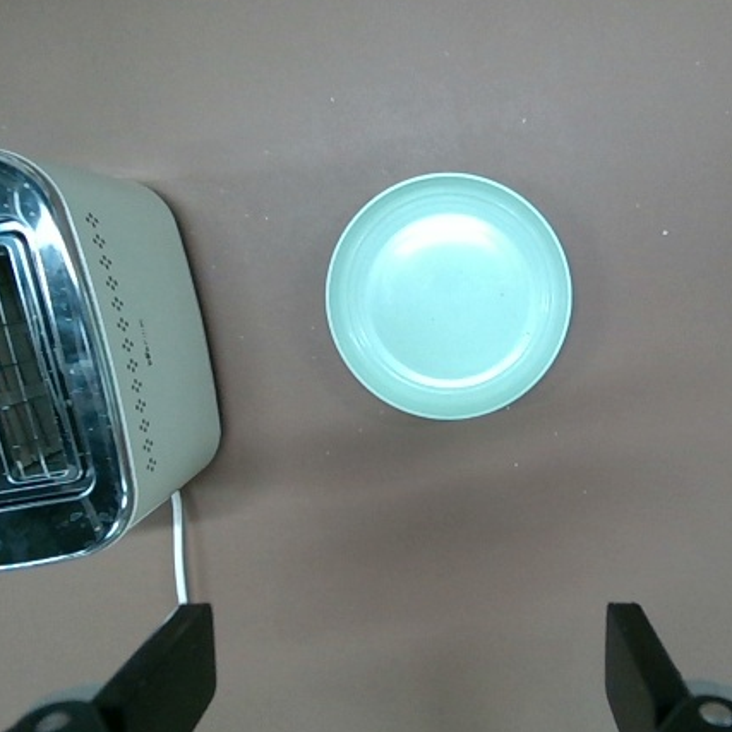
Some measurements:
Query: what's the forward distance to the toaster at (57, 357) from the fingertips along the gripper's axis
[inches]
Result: 8.8
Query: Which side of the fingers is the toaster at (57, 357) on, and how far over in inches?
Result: 8.7 left
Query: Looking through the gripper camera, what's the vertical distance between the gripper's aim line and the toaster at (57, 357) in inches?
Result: 1.9 up
